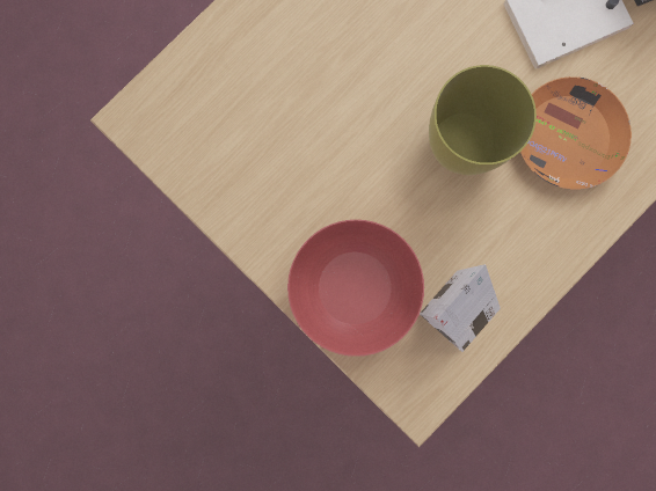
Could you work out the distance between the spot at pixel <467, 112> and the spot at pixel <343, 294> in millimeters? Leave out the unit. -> 272
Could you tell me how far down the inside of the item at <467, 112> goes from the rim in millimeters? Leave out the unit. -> 91
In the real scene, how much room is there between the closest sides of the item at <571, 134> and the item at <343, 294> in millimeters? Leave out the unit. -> 180
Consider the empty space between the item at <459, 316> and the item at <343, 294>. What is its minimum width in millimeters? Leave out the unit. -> 9
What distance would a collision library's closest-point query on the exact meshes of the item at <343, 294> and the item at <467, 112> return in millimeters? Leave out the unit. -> 97
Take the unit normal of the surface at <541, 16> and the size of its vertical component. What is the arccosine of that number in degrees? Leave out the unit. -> 0
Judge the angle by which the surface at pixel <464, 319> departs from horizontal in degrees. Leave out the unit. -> 59
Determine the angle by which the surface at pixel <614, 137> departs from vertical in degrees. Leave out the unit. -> 49
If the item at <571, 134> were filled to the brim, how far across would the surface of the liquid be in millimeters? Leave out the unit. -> 136
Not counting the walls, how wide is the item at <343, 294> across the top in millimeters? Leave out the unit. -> 148
